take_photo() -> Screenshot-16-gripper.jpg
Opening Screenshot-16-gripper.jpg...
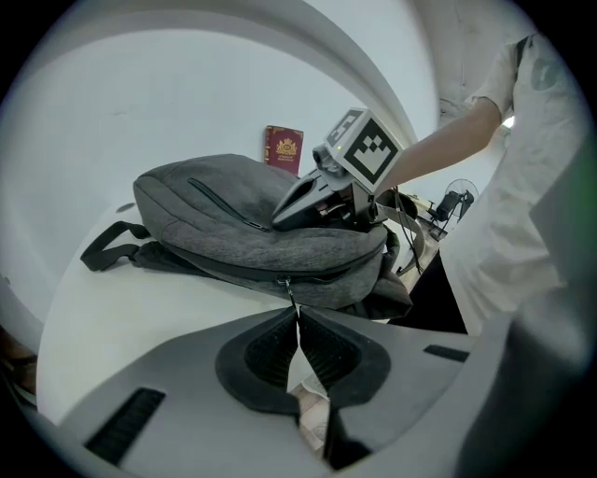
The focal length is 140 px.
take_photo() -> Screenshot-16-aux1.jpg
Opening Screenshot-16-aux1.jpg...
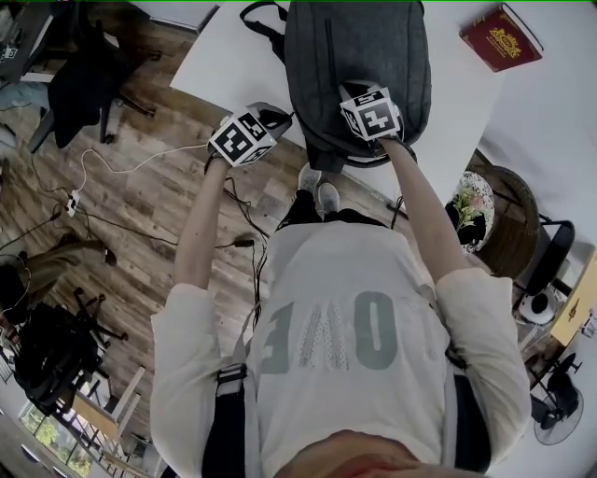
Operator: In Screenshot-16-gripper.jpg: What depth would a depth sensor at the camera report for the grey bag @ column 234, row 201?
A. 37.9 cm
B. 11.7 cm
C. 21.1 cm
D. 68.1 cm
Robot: C
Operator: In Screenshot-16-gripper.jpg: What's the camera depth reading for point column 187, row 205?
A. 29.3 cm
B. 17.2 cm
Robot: B
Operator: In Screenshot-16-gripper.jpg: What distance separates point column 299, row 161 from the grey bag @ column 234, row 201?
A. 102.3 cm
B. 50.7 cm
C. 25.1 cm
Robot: B
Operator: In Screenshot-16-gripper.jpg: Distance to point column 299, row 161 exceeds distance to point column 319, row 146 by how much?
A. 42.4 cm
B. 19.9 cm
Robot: A
